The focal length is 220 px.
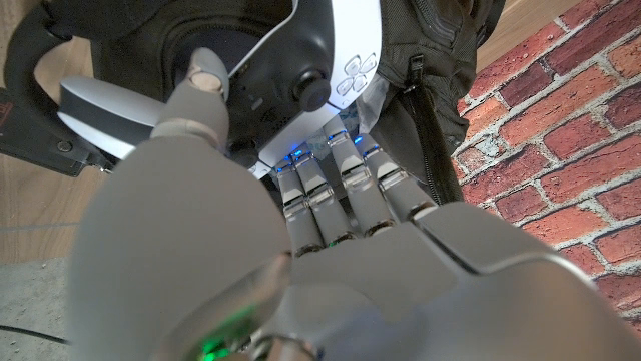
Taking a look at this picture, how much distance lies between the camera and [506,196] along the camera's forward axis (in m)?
0.535

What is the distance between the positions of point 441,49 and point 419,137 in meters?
0.084

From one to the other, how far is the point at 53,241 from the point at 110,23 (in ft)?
2.052

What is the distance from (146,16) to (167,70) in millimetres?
28

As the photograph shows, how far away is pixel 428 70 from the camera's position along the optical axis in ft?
0.772

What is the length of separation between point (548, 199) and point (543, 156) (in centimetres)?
8.7

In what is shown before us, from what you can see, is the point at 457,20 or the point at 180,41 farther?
the point at 457,20

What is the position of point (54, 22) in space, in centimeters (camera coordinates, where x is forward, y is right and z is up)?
(13.2, -15.4, 8.9)

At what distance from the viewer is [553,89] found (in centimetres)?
49.2

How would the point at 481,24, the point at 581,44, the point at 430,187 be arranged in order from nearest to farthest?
the point at 430,187 → the point at 481,24 → the point at 581,44

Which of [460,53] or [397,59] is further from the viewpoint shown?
[460,53]

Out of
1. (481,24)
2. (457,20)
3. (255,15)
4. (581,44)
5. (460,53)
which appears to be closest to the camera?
(255,15)

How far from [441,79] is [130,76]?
0.315 meters

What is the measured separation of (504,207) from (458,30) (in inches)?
18.99

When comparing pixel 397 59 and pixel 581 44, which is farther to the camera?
pixel 581 44

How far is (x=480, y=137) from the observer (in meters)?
0.566

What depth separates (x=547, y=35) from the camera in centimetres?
49.6

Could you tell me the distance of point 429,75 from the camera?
0.818 ft

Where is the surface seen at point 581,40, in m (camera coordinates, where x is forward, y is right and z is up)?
(0.469, 0.559, 0.281)

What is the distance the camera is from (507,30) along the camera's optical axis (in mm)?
452

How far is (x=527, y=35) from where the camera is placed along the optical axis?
49.8 cm

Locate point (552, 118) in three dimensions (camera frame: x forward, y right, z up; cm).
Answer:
(49.2, 52.2, 13.6)

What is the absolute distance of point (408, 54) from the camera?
7.96 inches
